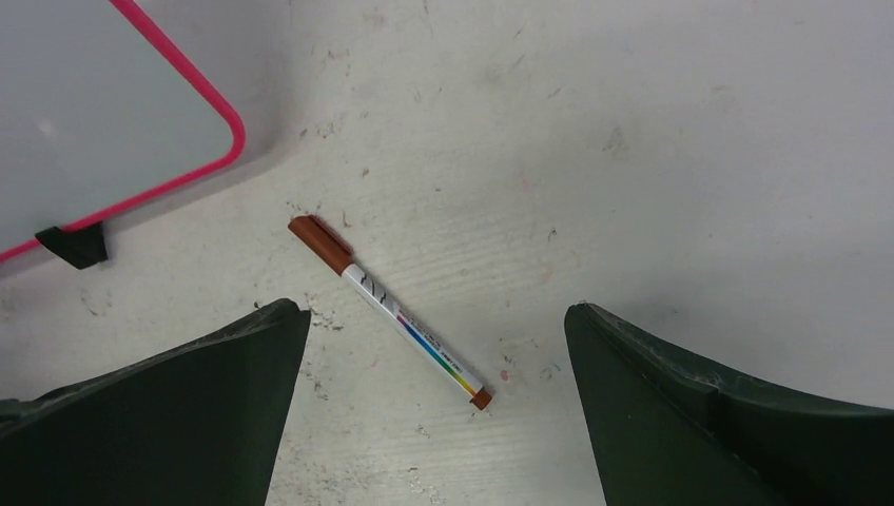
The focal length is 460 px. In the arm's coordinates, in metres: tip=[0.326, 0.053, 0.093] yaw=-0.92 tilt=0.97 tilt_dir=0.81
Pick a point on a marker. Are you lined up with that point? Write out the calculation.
Marker: at (308, 227)
Where the gripper would land if it went straight down: (476, 301)
Error right in the picture ~ -0.091 m
Error up in the picture ~ 0.040 m
Picture right, in the arm's axes = (cos(yaw), sin(yaw)) = (cos(-0.92), sin(-0.92)) = (0.606, -0.796)
Picture up, in the arm's axes = (-sin(yaw), cos(yaw)) = (0.796, 0.606)
Move = error right * picture right + error up * picture up = -0.091 * (0.606, -0.796) + 0.040 * (0.796, 0.606) = (-0.023, 0.097) m
Goal = tip + move = (0.326, 0.053) + (-0.023, 0.097) = (0.303, 0.150) m
Distance to move = sqrt((-0.023)**2 + 0.097**2) = 0.100 m
Lined up (within 0.02 m)? 0.100 >= 0.02, so no
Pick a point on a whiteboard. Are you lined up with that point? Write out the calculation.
Whiteboard: at (119, 125)
Where the gripper would land if it went straight down: (476, 301)
Error right in the picture ~ -0.161 m
Error up in the picture ~ 0.084 m
Picture right, in the arm's axes = (cos(yaw), sin(yaw)) = (cos(-0.92), sin(-0.92)) = (0.606, -0.796)
Picture up, in the arm's axes = (-sin(yaw), cos(yaw)) = (0.796, 0.606)
Move = error right * picture right + error up * picture up = -0.161 * (0.606, -0.796) + 0.084 * (0.796, 0.606) = (-0.031, 0.179) m
Goal = tip + move = (0.326, 0.053) + (-0.031, 0.179) = (0.295, 0.232) m
Distance to move = sqrt((-0.031)**2 + 0.179**2) = 0.182 m
Lined up (within 0.02 m)? 0.182 >= 0.02, so no
